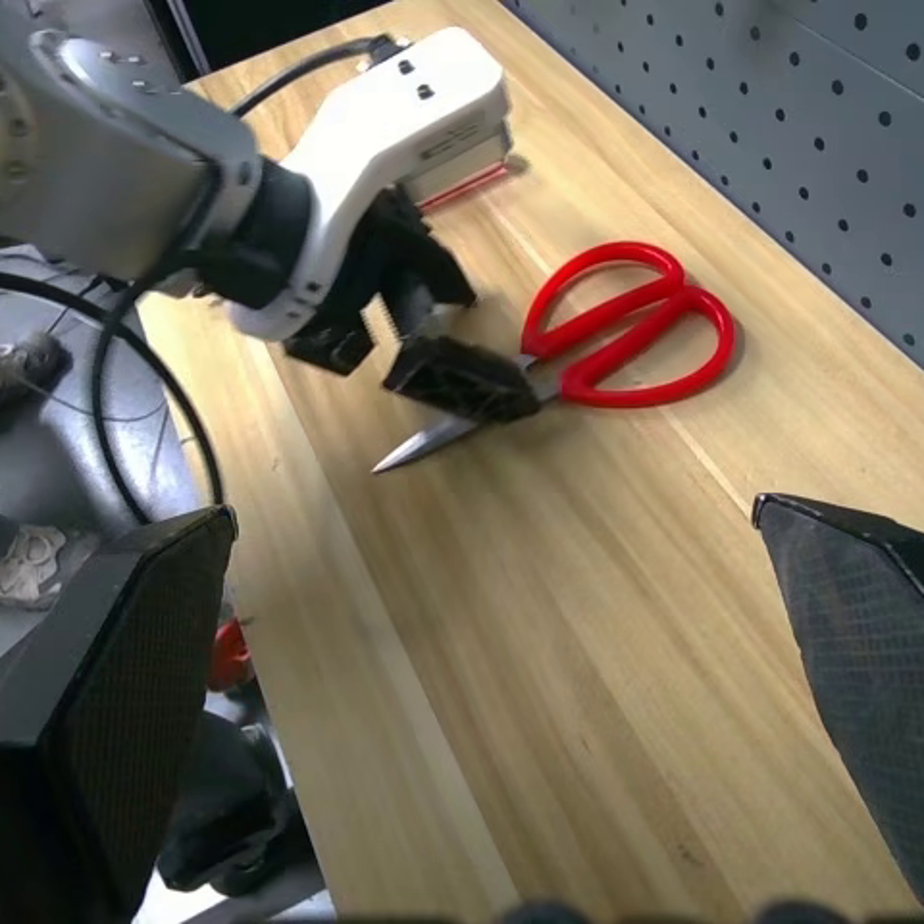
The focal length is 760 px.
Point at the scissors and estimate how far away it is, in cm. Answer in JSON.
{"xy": [676, 299], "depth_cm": 33.3}
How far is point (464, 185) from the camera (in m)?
0.40
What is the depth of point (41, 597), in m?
1.02
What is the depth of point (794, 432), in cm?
29.8
